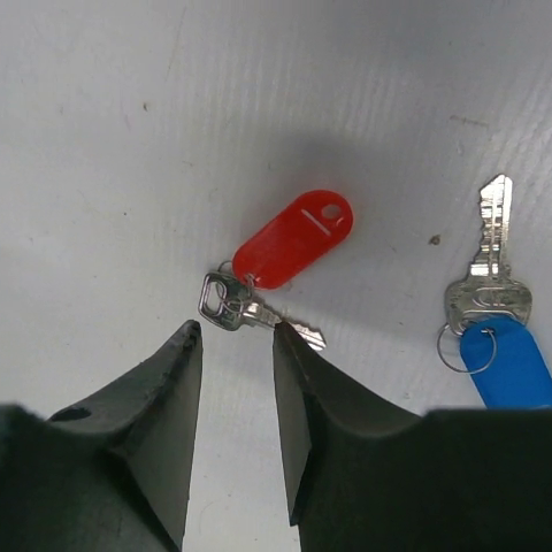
How wide is the red key at (315,223), so I know how far to open the claw? Roughly is fine.
=> Roughly 2 cm.
How long is the red key at (315,223) in reality? Roughly is fine.
=> It's about 5 cm long.
How much is the distance from the blue-tagged key at (487,305) to the red key at (315,223)? Roughly is fine.
=> My estimate is 6 cm.
How far back from the lens is the red key at (315,223)? Roughly is fine.
=> Looks like 15 cm.
